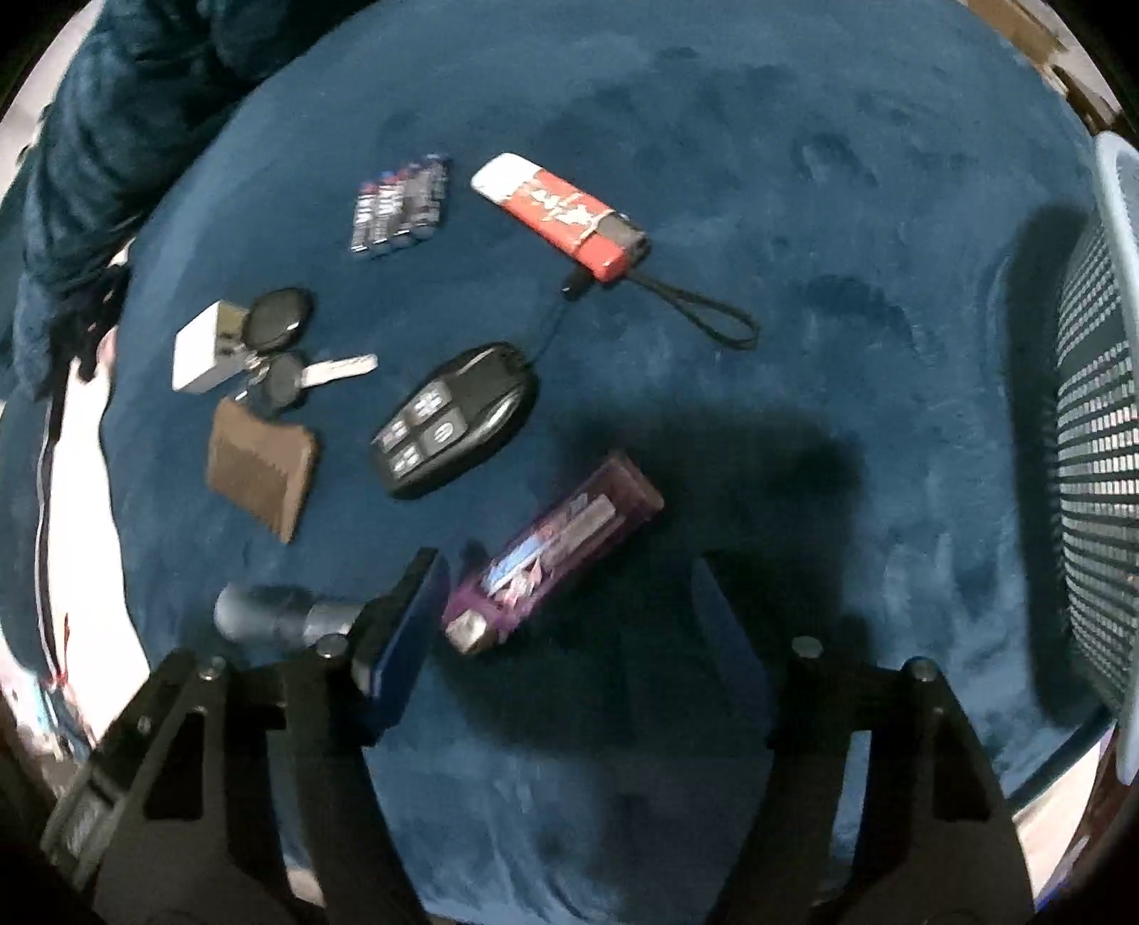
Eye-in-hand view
Input: Does the purple lighter at x=556, y=548 fit in 5 cm of space side to side?
Output: Yes.
Input: What depth would a depth sensor at the camera report for the black fob at x=456, y=420?
Output: 13.5 cm.
Input: What's the camera's distance to the purple lighter at x=556, y=548?
Output: 12.0 cm.
Input: Find the distance between the strap at x=680, y=295 and the camera.
Output: 12.9 cm.
